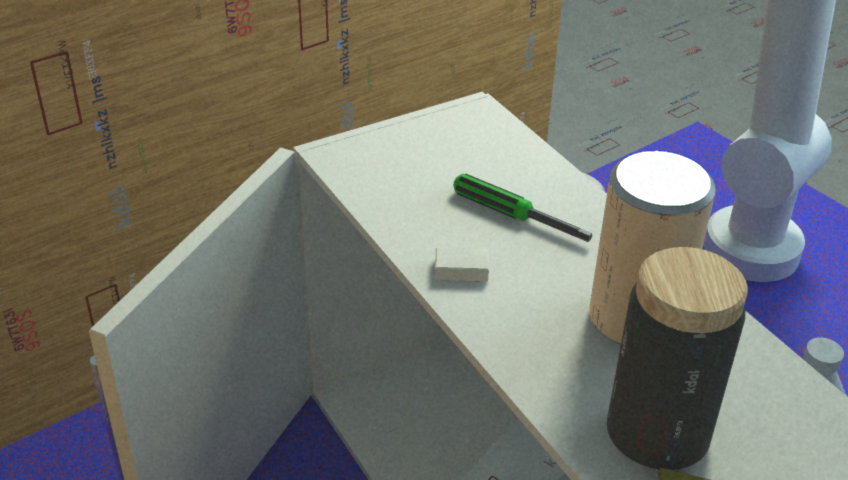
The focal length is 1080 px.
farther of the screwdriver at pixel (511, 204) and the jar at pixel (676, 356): The screwdriver
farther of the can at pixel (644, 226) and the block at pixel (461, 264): The block
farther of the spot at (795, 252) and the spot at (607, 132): The spot at (607, 132)
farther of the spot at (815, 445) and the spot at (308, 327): The spot at (308, 327)
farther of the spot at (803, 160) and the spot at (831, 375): The spot at (803, 160)
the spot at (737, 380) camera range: 28.2 inches
